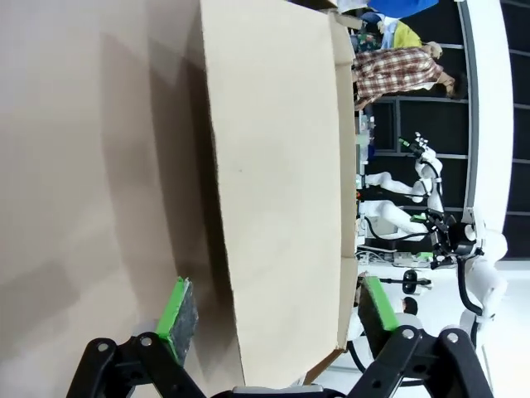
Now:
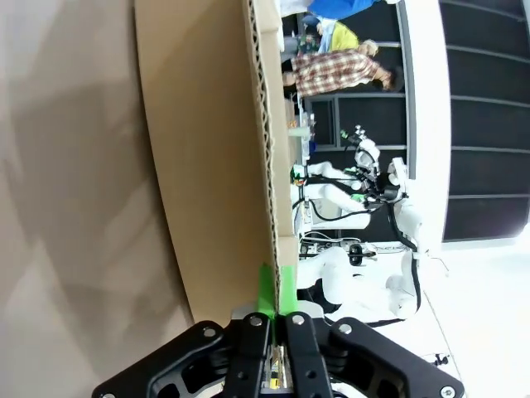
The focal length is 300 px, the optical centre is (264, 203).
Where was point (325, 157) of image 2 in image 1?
[385, 164]
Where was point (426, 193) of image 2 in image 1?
[484, 208]
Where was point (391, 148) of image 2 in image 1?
[451, 156]
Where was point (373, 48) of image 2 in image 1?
[437, 50]
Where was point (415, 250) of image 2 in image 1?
[479, 314]
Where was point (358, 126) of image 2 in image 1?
[418, 133]
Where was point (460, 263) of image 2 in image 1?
[512, 284]
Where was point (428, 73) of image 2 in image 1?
[492, 78]
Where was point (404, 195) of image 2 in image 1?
[479, 251]
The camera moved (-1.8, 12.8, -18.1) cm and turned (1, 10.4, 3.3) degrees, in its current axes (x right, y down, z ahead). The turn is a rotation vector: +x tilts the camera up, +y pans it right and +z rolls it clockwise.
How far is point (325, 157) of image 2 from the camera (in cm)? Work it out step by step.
In image 1: (385, 164)
Lens distortion: too large to triangulate
Depth by eye ≈ 487.9 cm
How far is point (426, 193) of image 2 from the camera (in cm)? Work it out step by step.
In image 1: (484, 208)
Lens distortion: too large to triangulate
Depth by eye ≈ 461.5 cm
